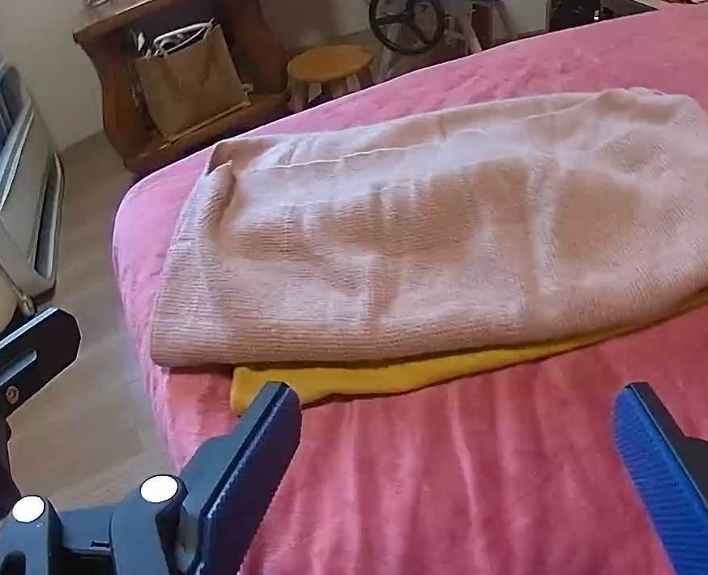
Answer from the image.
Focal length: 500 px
Operator: I need the depth offset of the point at (x=220, y=55) relative to the point at (x=508, y=137), please.
A. 0.806 metres
B. 0.429 metres
Robot: A
Operator: The point at (x=381, y=118) or the point at (x=83, y=491): which one is farther away from the camera?
A. the point at (x=83, y=491)
B. the point at (x=381, y=118)
Robot: A
Operator: is the point at (x=487, y=129) more distant from the lens than the point at (x=504, y=226)
A. No
B. Yes
Robot: B
Operator: If I'm looking through this camera, how far away is the point at (x=305, y=231)?
A. 0.357 metres
B. 0.639 metres
Robot: A
